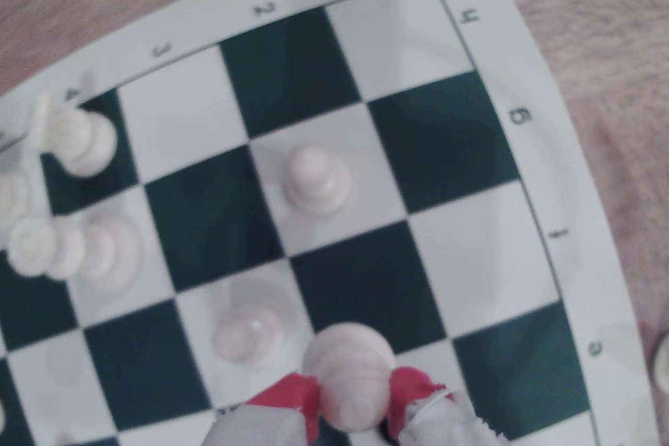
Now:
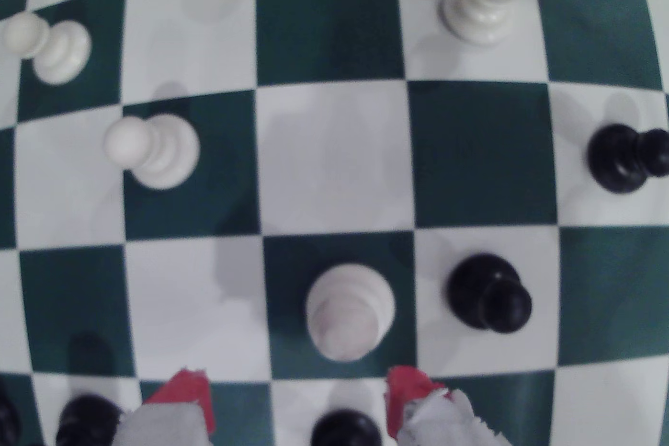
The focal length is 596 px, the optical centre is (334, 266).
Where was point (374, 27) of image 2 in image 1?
[174, 374]
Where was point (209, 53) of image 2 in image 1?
[74, 414]
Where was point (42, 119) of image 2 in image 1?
out of view
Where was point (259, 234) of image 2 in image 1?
out of view
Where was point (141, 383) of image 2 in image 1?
out of view
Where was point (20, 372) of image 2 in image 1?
out of view
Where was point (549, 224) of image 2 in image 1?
out of view
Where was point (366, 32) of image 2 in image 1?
[170, 380]
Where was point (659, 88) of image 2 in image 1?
[441, 339]
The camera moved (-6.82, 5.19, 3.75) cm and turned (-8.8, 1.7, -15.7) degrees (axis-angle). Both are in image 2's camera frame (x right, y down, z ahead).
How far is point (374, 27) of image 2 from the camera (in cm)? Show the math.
Same point in image 1: (174, 374)
Lens distortion: too large to triangulate
Depth ≈ 13.8 cm
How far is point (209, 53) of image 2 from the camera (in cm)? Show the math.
Same point in image 1: (74, 414)
Lens distortion: too large to triangulate
Depth ≈ 14.1 cm
